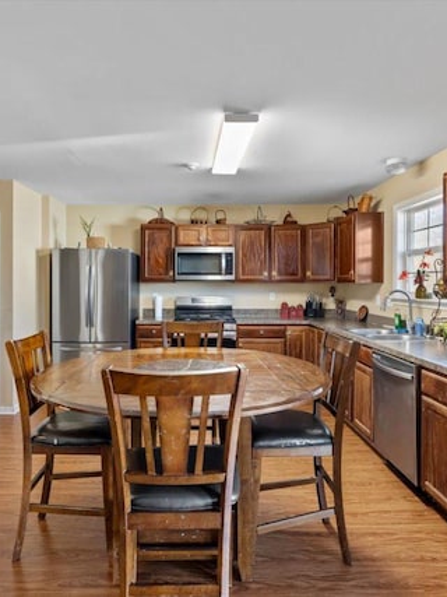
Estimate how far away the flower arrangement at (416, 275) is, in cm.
391.3
